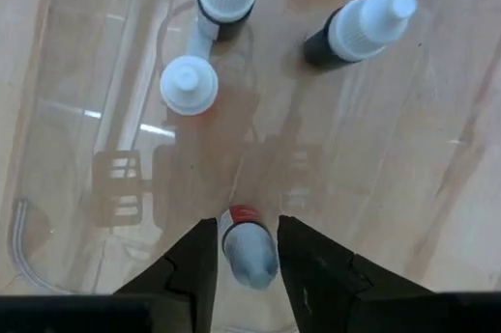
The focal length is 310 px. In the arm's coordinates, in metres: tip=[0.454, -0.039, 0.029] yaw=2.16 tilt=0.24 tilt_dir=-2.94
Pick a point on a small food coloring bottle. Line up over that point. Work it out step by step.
Small food coloring bottle: pixel (249, 253)
Going straight down, the gripper lands at: (245, 224)
Offset right in the picture ~ -0.002 m
Offset up in the picture ~ -0.002 m
Picture right, in the arm's axes = (cos(yaw), sin(yaw)) = (cos(2.16), sin(2.16)) = (-0.556, 0.831)
Picture up, in the arm's axes = (-sin(yaw), cos(yaw)) = (-0.831, -0.556)
Move = offset right * picture right + offset up * picture up = -0.002 * (-0.556, 0.831) + (-0.002) * (-0.831, -0.556) = (0.003, -0.001) m
New position = tip + move = (0.454, -0.039) + (0.003, -0.001) = (0.457, -0.040) m
Distance to move = sqrt(0.003**2 + (-0.001)**2) = 0.003 m
Lined up to begin with (within 0.02 m)? 0.003 < 0.02, so yes
